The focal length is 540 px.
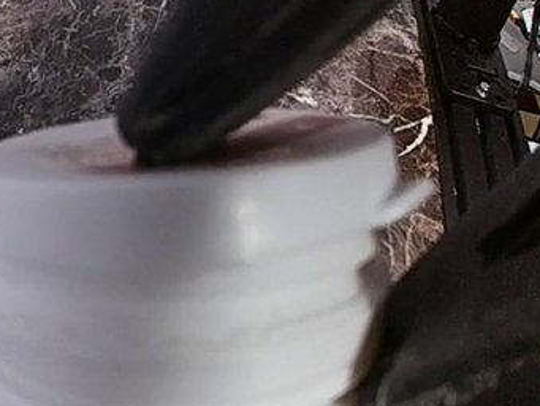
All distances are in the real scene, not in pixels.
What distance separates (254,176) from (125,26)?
40.0cm

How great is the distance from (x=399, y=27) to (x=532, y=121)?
142 millimetres

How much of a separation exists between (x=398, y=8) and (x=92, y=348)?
0.502 m

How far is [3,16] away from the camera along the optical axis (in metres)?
0.389

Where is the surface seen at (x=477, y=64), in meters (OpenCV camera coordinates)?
(0.184, -0.120, 0.447)

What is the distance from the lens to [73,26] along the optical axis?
15.48 inches

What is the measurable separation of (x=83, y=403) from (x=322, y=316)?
23mm

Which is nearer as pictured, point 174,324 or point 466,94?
point 174,324

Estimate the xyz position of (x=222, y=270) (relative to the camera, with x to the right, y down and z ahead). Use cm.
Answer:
(-0.4, 0.5, 4.2)

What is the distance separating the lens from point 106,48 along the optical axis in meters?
0.383

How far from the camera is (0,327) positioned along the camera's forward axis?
47 millimetres

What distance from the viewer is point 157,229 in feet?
0.133

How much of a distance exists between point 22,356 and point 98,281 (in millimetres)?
13

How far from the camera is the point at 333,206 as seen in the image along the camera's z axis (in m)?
0.046

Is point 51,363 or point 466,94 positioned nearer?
point 51,363

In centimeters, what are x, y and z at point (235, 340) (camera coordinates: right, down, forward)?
(-0.3, 1.1, 4.5)

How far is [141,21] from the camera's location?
0.408 metres

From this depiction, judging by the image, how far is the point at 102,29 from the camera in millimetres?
396

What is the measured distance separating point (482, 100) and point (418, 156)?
95 mm

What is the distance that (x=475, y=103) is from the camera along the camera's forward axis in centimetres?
42.0
